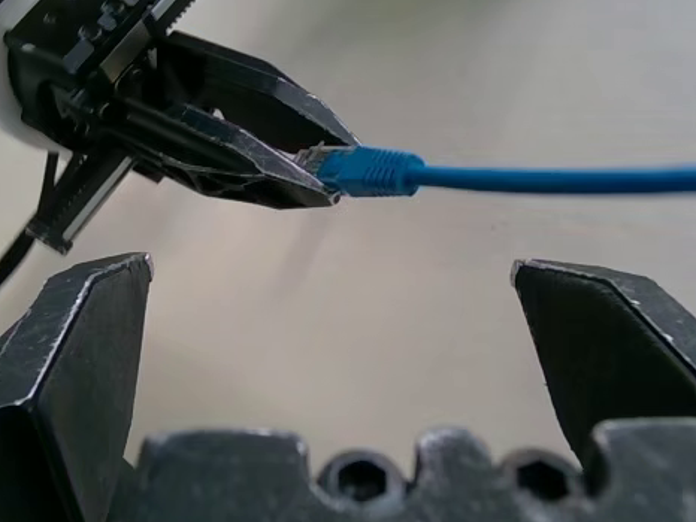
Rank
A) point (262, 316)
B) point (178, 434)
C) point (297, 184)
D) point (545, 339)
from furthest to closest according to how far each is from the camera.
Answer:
point (262, 316) > point (297, 184) > point (545, 339) > point (178, 434)

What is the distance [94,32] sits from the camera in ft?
0.491

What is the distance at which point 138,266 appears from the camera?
0.304 ft

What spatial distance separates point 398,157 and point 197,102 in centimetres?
7.2

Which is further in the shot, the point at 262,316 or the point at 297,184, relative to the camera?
the point at 262,316

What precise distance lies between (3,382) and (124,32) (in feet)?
0.408

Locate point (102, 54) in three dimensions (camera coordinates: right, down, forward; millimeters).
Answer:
(-65, -55, 150)

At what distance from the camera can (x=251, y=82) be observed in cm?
16.3

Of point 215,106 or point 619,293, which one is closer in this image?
point 619,293

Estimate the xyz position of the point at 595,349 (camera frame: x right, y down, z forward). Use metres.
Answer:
(0.034, 0.012, 0.083)

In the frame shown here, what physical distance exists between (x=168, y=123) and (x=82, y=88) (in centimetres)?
2.4

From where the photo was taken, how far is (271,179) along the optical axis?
0.146 meters

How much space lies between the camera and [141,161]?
171mm

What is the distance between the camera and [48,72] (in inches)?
5.92

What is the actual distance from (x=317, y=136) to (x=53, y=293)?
0.330 feet

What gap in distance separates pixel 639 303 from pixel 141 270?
2.89 inches

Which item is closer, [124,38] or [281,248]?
[124,38]

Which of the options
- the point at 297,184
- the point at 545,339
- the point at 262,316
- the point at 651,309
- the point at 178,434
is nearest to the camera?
the point at 178,434

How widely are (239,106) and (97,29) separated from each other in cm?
4.3

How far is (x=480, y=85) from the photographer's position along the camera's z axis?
0.231 m

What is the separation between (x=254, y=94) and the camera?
0.535ft

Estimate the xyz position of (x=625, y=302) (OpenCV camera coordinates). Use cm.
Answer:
(3.4, 0.5, 7.6)

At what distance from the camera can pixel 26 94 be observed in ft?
0.531
